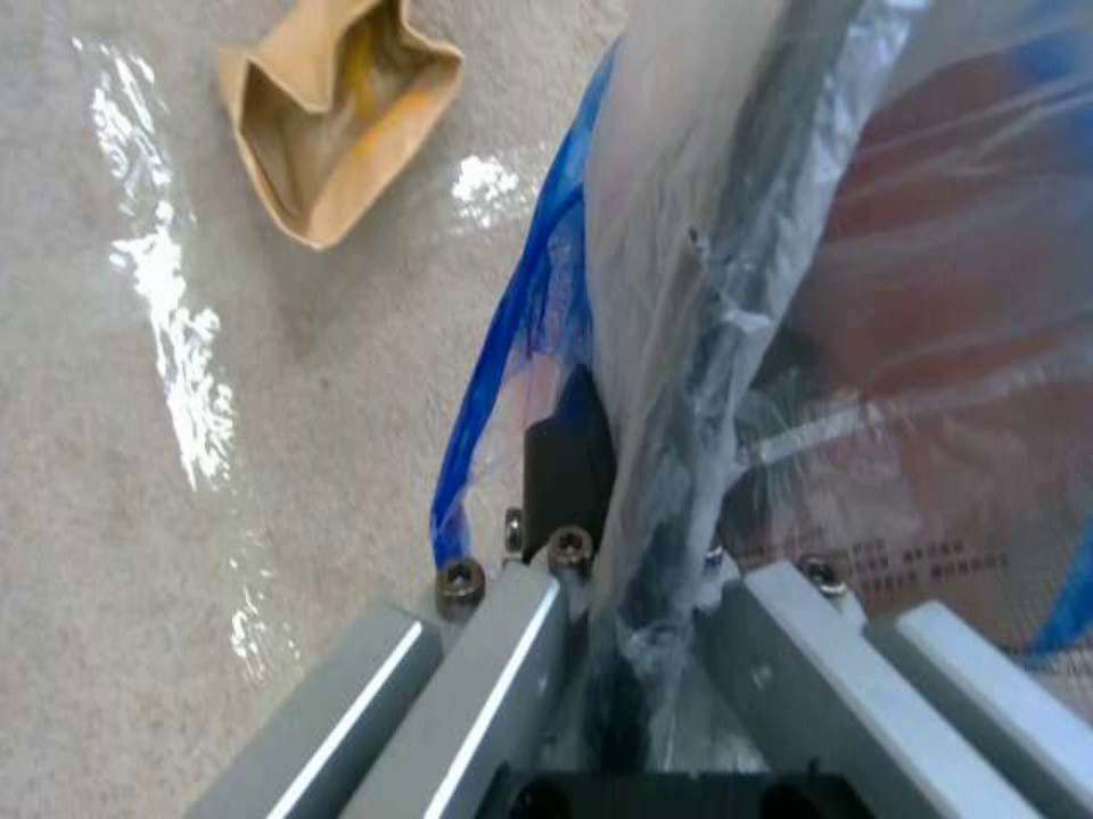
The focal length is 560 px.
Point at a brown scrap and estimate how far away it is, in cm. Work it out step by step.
Location: (329, 118)
Opposite edges: (261, 40), (403, 169)
Span in pixels = √((403 - 261)² + (169 - 40)²) = 192 px
Real span ≈ 13.1 cm
Depth = focal length × real span / span in pixels = 560 × 13.1 / 192 = 38.2 cm
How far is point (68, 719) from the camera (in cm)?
37.6
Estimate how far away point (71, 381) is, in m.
0.363
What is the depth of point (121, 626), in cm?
38.2
